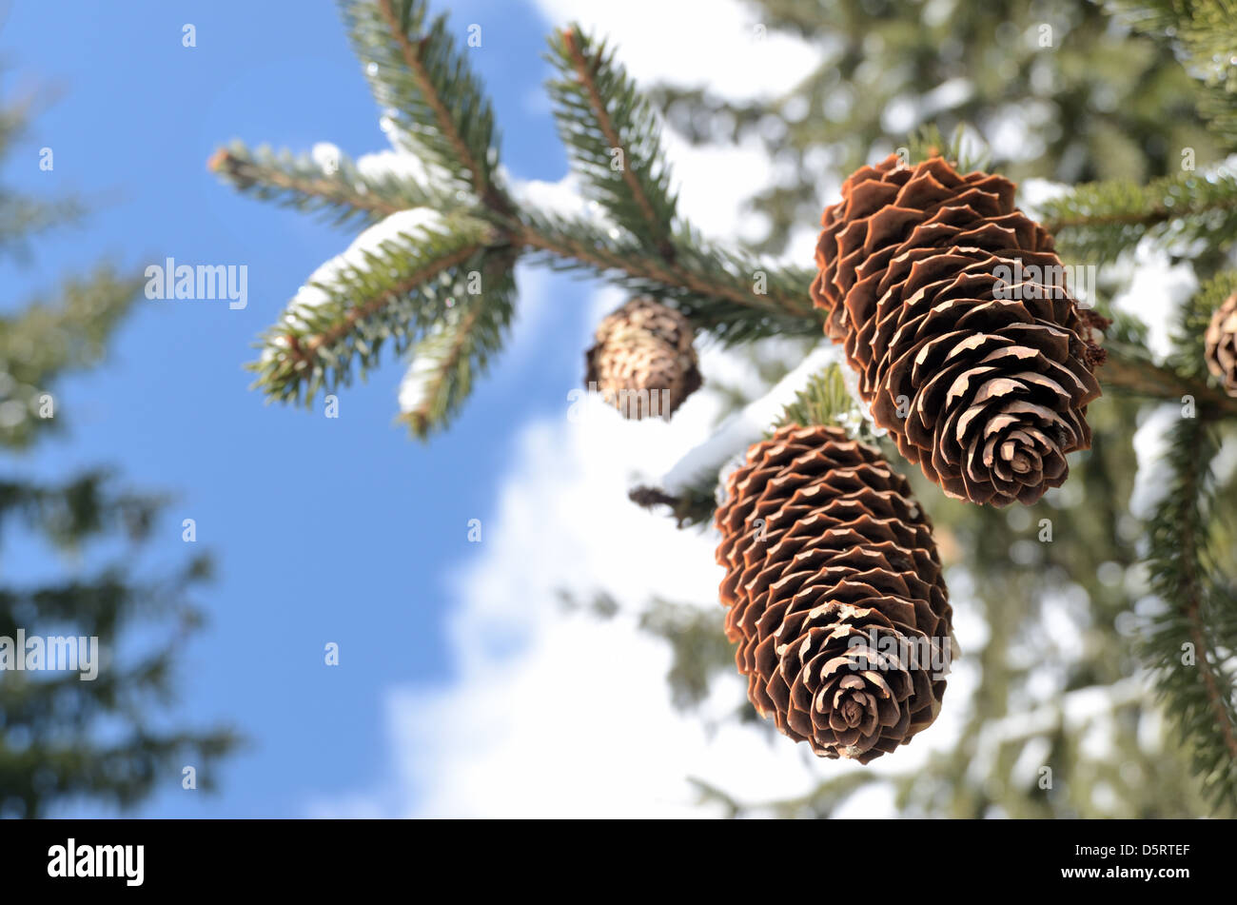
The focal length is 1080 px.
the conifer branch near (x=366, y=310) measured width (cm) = 2.7
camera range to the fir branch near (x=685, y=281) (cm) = 32.7
